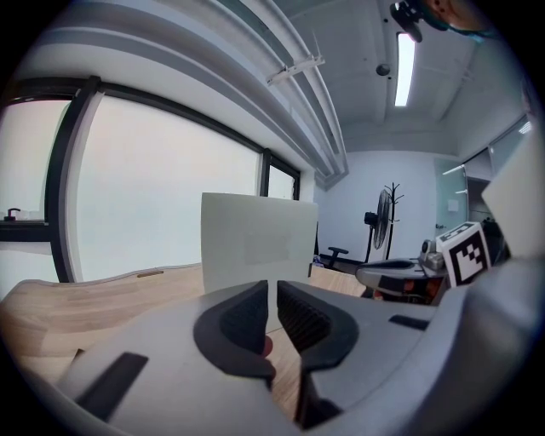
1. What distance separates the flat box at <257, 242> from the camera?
0.7 feet
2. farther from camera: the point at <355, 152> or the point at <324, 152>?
the point at <355, 152>
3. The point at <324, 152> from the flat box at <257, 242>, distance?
6.9 feet
